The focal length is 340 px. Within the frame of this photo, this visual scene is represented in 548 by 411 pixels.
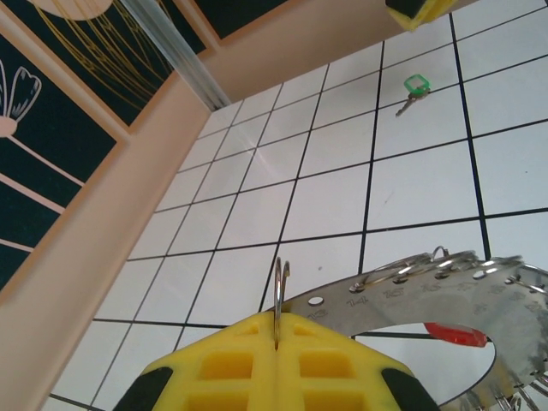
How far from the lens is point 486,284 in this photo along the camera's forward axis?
0.324ft

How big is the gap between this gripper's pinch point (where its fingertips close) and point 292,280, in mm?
248

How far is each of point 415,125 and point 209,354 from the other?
0.38 metres

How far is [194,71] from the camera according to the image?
780 millimetres

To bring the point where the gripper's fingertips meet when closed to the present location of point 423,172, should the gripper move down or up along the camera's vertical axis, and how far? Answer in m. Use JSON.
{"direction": "up", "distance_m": 0.069}

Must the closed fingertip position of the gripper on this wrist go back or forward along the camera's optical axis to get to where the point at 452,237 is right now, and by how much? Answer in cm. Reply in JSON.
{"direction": "forward", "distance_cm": 18.4}

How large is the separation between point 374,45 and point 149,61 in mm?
456

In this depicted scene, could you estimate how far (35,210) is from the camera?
492mm

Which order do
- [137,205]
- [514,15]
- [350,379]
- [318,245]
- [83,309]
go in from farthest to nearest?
[137,205], [83,309], [514,15], [318,245], [350,379]

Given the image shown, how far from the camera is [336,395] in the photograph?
0.06 meters

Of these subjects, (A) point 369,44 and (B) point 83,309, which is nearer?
(B) point 83,309

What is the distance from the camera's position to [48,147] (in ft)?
1.71

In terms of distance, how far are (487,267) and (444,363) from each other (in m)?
0.16

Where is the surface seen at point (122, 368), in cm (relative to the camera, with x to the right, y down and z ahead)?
(-17.3, 18.7, 38.9)

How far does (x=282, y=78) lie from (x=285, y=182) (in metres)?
0.40

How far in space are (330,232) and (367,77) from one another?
11.32 inches

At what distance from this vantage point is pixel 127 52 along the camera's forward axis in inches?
26.25

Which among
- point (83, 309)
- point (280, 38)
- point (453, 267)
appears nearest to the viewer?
point (453, 267)

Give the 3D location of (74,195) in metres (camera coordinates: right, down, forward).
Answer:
(-0.318, -0.019, 0.539)

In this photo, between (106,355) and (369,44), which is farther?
(369,44)

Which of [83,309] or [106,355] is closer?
[106,355]

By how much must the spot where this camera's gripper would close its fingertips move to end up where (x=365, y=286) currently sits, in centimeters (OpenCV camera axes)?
(2.6, -1.1, 0.4)

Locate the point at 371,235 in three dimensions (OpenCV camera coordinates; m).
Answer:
(0.094, 0.027, 0.323)

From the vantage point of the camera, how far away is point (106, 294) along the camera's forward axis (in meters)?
0.52

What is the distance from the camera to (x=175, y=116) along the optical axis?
74.4 centimetres

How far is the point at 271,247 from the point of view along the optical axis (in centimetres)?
38.7

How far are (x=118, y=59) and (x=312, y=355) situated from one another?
2.377 ft
